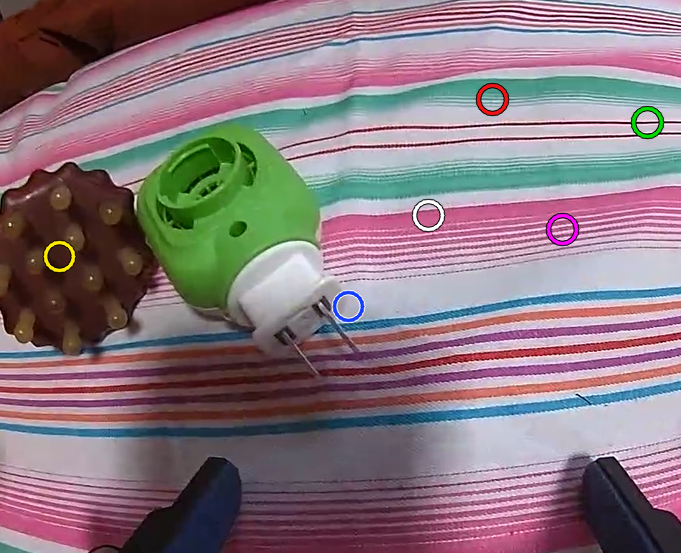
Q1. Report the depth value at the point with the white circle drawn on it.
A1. Approx. 148 millimetres

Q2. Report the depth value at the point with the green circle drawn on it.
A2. Approx. 148 millimetres

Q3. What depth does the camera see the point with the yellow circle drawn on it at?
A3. Approx. 126 millimetres

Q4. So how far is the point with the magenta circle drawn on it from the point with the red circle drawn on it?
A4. Approx. 66 millimetres

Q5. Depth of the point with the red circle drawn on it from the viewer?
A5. Approx. 168 millimetres

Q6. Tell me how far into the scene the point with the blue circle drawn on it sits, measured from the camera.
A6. Approx. 138 millimetres

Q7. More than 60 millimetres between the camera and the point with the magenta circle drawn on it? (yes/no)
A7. Yes

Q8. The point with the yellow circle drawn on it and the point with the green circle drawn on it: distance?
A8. Approx. 218 millimetres

